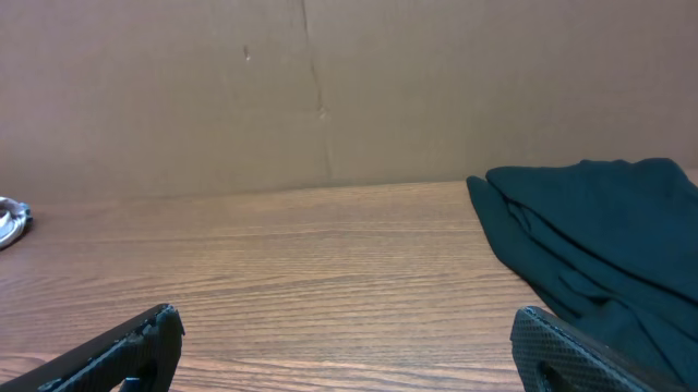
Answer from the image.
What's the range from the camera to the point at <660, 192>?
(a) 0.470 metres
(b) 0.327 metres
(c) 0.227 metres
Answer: (a)
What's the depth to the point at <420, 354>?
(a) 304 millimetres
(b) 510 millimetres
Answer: (a)
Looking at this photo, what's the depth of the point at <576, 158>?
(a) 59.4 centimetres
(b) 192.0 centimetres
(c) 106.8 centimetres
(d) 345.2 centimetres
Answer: (a)
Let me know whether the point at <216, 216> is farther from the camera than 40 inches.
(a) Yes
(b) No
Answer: (b)
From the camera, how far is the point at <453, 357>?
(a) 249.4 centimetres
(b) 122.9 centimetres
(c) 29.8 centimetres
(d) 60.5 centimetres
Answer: (c)
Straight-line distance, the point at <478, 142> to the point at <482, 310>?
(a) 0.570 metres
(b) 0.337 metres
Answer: (b)
